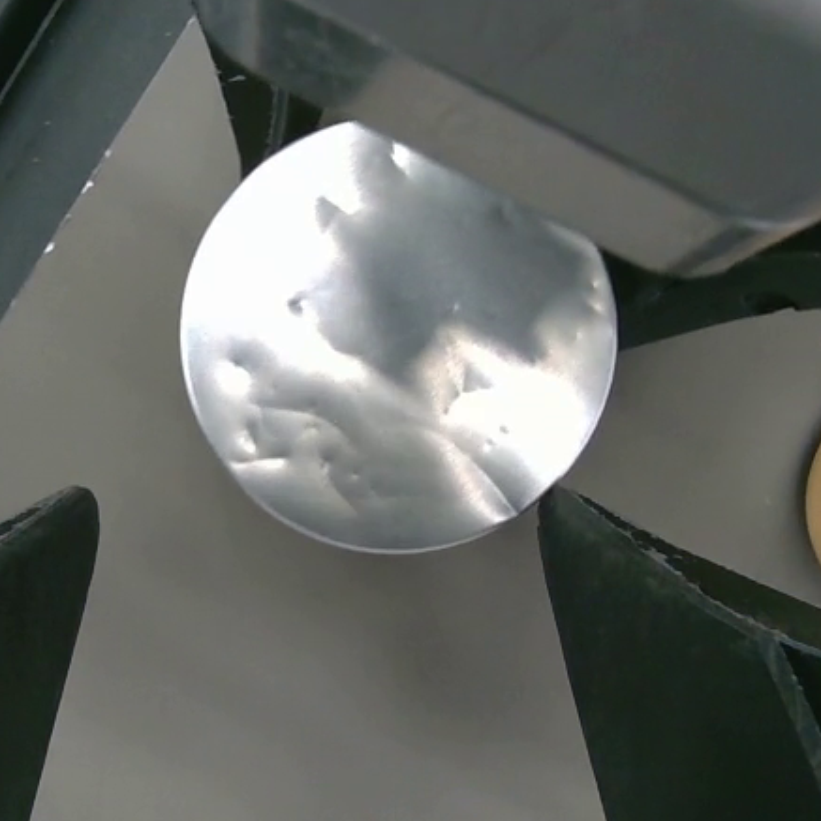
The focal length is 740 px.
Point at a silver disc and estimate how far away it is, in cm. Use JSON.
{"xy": [399, 337], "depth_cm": 13.6}
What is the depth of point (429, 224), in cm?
13.5
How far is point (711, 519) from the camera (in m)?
0.208
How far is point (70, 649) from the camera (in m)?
0.135
